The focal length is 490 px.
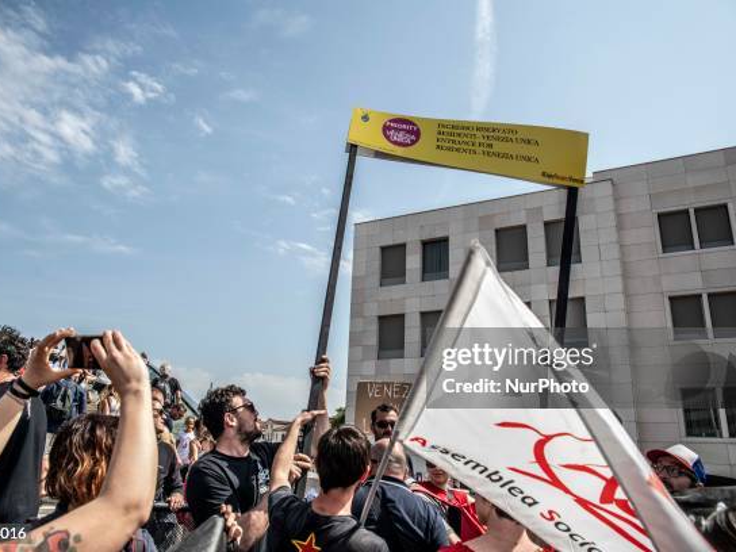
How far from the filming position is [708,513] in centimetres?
222

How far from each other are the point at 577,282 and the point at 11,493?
21.3m

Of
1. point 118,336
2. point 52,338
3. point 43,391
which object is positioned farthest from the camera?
point 43,391

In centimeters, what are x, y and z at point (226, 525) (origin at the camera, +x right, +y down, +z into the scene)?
(-64, 113, 221)

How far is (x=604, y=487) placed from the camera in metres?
2.08

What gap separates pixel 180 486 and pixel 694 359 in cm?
1892

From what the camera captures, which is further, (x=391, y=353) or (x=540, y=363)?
(x=391, y=353)

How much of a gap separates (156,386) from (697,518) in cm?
710

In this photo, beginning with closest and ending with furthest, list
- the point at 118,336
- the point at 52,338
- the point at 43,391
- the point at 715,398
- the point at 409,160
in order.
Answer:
the point at 118,336, the point at 52,338, the point at 409,160, the point at 43,391, the point at 715,398

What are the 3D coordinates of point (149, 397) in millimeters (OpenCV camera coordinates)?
(-674, 373, 1499)

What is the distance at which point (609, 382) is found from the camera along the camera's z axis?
61.4ft

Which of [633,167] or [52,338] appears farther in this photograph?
[633,167]

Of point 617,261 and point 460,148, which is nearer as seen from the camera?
point 460,148

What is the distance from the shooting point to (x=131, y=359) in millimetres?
1554

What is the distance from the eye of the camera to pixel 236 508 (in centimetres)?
322

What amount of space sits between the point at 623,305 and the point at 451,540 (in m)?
19.4

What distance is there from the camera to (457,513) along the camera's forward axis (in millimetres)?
4172

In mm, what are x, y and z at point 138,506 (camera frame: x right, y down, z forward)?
(-652, 656, 1381)

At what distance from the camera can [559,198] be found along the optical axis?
22.1 meters

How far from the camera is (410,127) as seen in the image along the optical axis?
4.47m

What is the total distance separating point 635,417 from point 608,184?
378 inches

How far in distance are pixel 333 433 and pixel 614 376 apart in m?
18.7

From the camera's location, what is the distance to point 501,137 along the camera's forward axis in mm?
4586
